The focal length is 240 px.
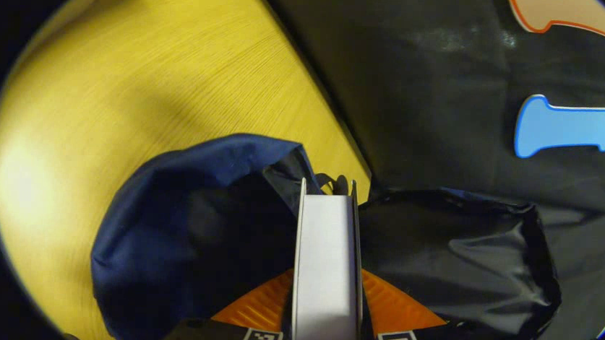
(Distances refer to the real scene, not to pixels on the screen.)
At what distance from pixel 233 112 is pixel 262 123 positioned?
4.6 centimetres

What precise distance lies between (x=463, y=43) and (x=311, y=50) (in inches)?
8.80

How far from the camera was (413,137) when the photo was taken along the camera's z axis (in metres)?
0.384

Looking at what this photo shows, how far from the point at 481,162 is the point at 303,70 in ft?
1.275

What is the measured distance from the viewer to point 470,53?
201mm

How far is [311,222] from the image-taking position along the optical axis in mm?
137

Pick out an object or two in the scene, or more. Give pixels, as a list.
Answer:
- schoolbag [187, 237]
- bench [144, 79]

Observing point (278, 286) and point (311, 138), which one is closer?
point (278, 286)

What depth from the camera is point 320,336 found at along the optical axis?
80 mm

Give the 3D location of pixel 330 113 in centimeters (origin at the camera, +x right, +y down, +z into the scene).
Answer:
(5.0, -11.8, 41.0)

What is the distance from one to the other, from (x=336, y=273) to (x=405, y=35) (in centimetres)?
30.2

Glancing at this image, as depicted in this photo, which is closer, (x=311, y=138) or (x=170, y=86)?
(x=170, y=86)

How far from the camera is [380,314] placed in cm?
8.0

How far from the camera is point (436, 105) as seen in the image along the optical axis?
0.992 ft

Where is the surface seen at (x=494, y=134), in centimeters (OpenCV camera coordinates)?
(32.4, -7.4, 29.2)

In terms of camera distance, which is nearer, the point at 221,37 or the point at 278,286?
the point at 278,286

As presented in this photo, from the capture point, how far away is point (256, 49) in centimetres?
26.2

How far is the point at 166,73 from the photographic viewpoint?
0.576 ft
